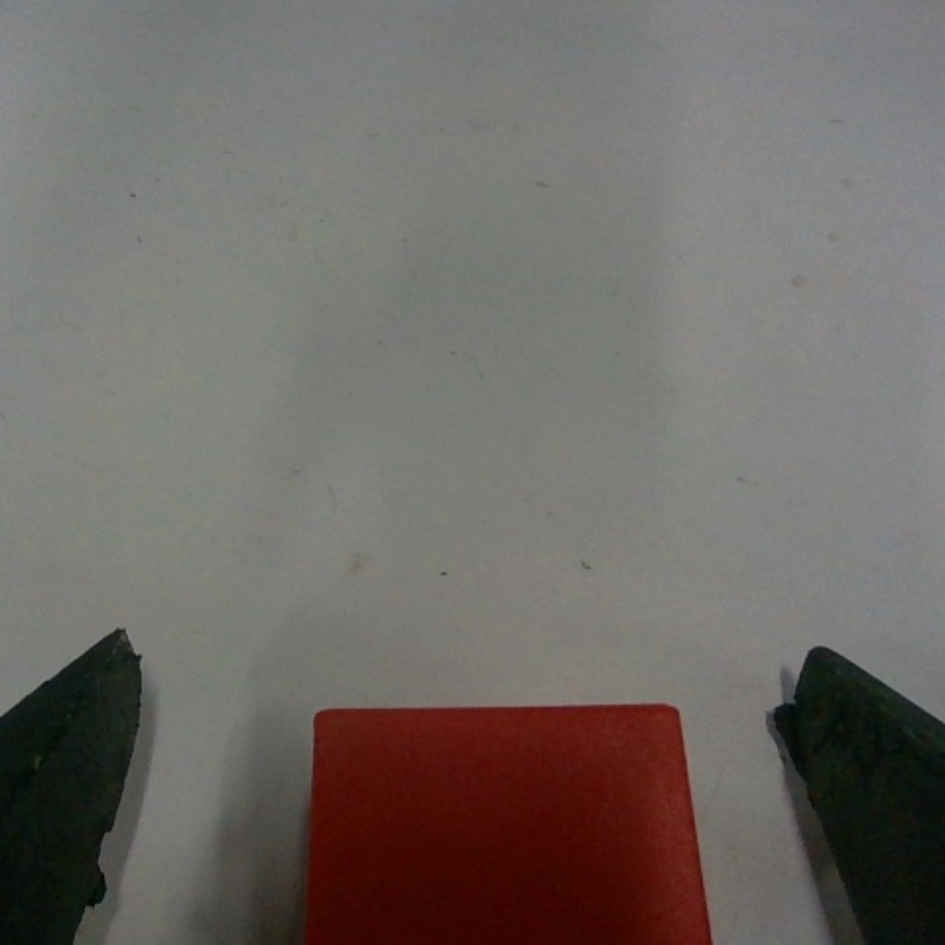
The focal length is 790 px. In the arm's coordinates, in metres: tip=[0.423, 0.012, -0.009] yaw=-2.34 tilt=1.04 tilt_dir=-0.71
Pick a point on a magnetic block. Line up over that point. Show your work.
Magnetic block: pixel (503, 829)
Where the gripper would land: (469, 688)
Error right in the picture ≈ 0.002 m
Error up in the picture ≈ -0.021 m
Picture right, in the arm's axes = (cos(yaw), sin(yaw)) = (cos(-2.34), sin(-2.34)) = (-0.696, -0.718)
Picture up, in the arm's axes = (-sin(yaw), cos(yaw)) = (0.718, -0.696)
Move = error right · picture right + error up · picture up = 0.002 · (-0.696, -0.718) + (-0.021) · (0.718, -0.696) = (-0.016, 0.013) m
Target = tip + move = (0.423, 0.012) + (-0.016, 0.013) = (0.407, 0.025) m
Distance to move = √((-0.016)² + 0.013²) = 0.021 m
Lined up already (within 0.02 m)? 0.021 ≥ 0.02, so no
